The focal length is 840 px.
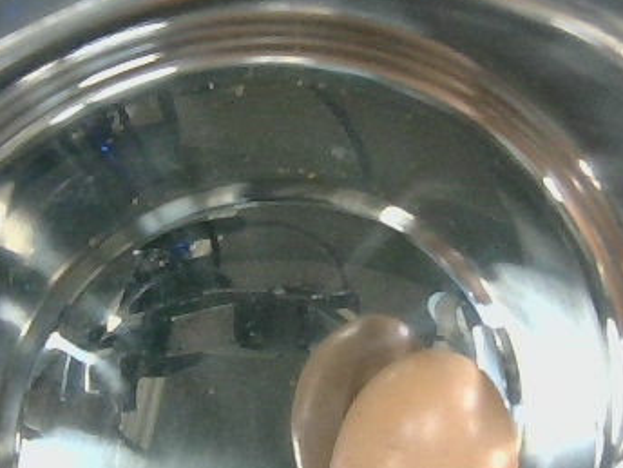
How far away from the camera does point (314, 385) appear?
0.708ft

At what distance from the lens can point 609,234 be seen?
0.210 metres

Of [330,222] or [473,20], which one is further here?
[330,222]

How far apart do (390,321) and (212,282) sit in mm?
48

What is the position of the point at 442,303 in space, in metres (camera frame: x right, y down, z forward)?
(0.035, 0.019, 0.224)

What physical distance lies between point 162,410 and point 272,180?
6.5 centimetres

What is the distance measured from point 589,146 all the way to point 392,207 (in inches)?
2.00

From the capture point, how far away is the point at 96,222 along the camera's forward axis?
20.2 cm

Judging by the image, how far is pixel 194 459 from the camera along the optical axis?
21.5 cm

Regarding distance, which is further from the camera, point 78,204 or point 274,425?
point 274,425

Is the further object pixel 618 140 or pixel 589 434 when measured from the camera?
pixel 589 434

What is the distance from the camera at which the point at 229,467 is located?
0.712 ft

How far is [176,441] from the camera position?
0.214 meters

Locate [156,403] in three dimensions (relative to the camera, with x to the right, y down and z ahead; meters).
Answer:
(-0.039, 0.043, 0.212)

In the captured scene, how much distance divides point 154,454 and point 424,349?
75 mm

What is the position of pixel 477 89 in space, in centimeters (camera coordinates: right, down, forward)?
(3.8, -3.3, 19.5)

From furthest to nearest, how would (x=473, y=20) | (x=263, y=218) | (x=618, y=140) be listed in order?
1. (x=263, y=218)
2. (x=618, y=140)
3. (x=473, y=20)

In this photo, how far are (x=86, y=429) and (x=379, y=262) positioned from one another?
0.086m

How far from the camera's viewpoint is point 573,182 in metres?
0.206

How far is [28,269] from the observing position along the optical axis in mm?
198

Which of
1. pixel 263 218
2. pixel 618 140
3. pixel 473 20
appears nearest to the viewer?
pixel 473 20

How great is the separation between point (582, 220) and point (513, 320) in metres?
0.034

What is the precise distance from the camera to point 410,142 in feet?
0.683
